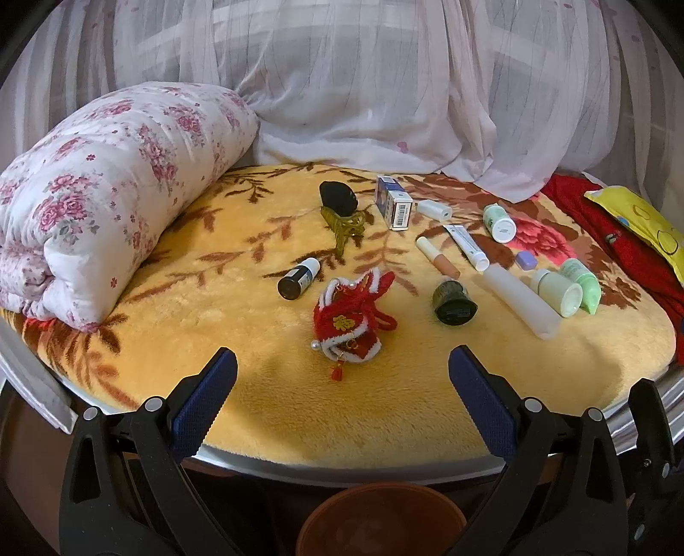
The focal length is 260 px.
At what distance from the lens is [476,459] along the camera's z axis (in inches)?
5.62

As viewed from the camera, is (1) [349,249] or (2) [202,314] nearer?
(2) [202,314]

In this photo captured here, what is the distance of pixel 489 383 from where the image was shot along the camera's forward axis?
0.078 metres

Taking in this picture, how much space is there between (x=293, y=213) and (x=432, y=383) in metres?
0.340

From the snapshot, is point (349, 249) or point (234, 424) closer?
point (234, 424)

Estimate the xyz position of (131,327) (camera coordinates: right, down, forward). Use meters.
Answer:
(-0.202, 0.047, 0.186)

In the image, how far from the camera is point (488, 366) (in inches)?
6.94

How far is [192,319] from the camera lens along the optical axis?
21.0 centimetres

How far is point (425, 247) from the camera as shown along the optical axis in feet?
1.147

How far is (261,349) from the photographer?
0.192 meters

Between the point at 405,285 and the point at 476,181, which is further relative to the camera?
the point at 476,181

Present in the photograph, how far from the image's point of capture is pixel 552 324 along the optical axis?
180mm

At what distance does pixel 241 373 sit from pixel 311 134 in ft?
2.090

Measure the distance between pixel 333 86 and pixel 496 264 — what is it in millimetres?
558

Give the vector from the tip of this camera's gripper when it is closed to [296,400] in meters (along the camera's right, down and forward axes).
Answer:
(-0.033, 0.050, 0.035)

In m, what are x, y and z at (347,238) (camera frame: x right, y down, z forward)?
(0.005, -0.056, 0.368)

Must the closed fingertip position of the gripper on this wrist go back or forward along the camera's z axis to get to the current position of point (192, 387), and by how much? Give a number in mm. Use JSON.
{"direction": "back", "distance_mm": 55}

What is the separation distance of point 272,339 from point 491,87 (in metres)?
0.754

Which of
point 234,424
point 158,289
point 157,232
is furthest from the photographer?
point 157,232

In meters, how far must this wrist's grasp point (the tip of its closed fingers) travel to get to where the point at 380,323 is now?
0.085

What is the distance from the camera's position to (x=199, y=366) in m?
0.170

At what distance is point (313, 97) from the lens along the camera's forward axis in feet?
1.793

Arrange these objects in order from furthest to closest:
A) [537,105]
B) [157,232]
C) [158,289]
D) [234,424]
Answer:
[537,105] > [157,232] > [158,289] > [234,424]

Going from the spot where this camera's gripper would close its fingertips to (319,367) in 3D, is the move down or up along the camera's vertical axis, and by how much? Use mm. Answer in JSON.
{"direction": "down", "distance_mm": 31}

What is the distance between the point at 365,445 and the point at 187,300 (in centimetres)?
21.7

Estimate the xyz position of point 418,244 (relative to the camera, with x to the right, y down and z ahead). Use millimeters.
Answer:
(105, -47, 360)

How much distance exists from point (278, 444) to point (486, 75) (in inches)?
30.17
